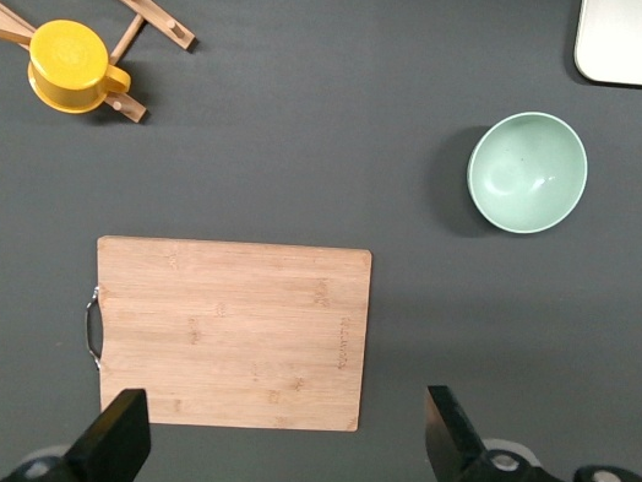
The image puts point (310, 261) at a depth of 581 mm.
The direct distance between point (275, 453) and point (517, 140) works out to 507 mm.
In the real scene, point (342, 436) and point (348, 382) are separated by 84 mm, point to point.
